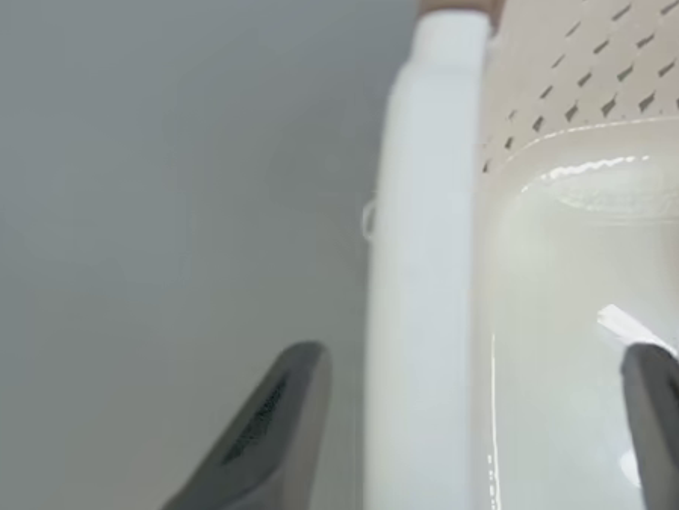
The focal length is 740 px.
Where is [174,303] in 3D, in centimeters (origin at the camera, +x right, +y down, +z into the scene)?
(-5.1, 1.6, 24.1)

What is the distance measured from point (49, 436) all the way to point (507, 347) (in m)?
0.146

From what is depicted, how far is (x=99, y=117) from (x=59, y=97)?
14mm

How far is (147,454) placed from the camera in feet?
0.780

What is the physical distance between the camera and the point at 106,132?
0.817 ft

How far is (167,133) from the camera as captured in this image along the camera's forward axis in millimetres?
247

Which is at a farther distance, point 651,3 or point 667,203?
point 667,203

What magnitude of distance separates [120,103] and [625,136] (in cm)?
15.6

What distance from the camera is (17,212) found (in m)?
0.250

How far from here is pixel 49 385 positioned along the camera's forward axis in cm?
24.3

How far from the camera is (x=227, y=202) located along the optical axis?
243mm

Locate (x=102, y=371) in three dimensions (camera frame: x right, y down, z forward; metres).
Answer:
(-0.073, 0.037, 0.242)

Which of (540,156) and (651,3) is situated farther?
(540,156)

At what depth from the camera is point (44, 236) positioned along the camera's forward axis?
0.248 meters

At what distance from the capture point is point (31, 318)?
0.246m

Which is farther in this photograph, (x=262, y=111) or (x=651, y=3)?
(x=262, y=111)

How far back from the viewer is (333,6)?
246 millimetres

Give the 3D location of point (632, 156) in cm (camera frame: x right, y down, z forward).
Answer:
(8.6, -2.9, 21.1)

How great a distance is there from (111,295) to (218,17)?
0.094 metres

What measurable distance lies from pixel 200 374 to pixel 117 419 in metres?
0.030

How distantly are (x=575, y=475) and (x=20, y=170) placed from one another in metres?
0.198
